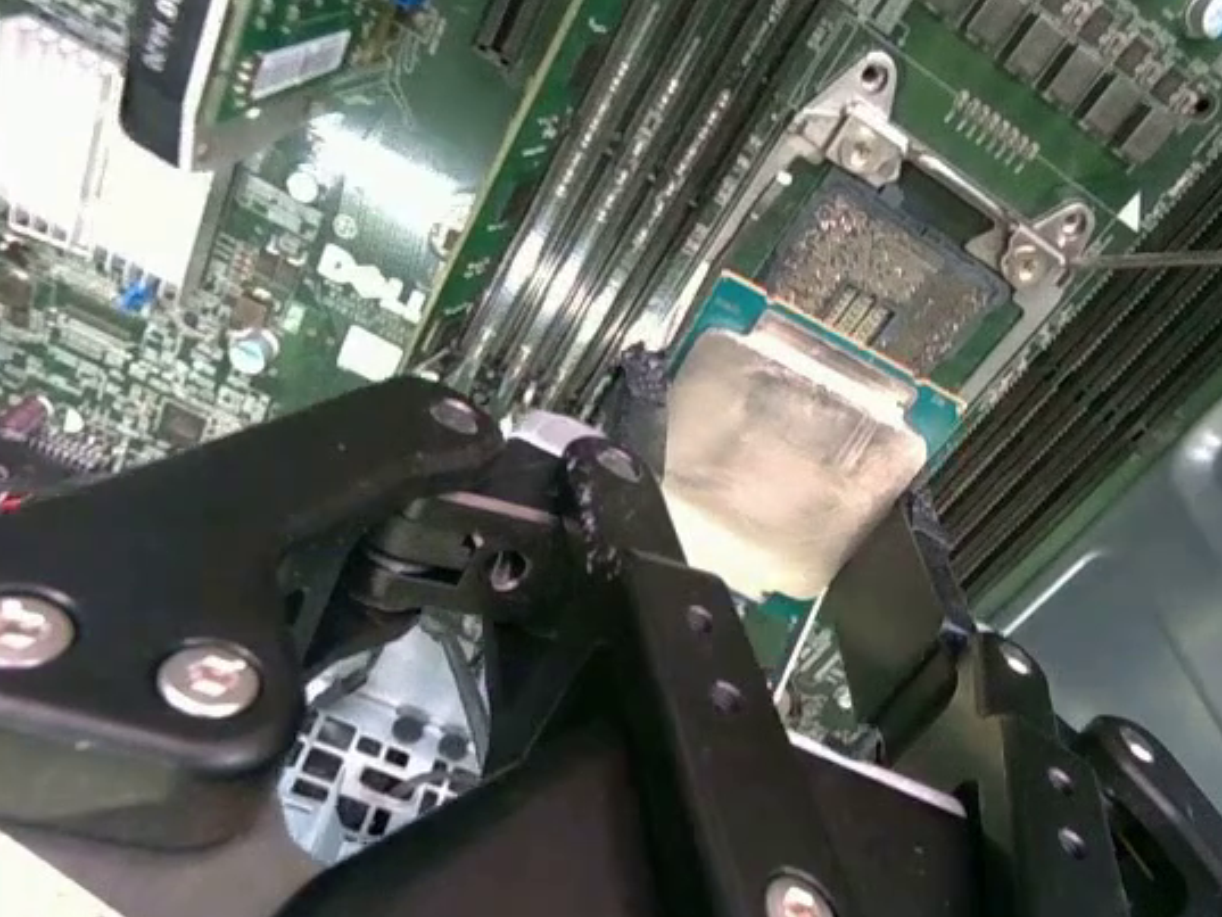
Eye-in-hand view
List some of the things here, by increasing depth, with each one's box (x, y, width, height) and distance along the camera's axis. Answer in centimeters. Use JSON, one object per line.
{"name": "metal CPU socket", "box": [765, 177, 243, 198], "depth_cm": 20.4}
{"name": "blue capacitor", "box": [228, 328, 52, 50], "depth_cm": 21.7}

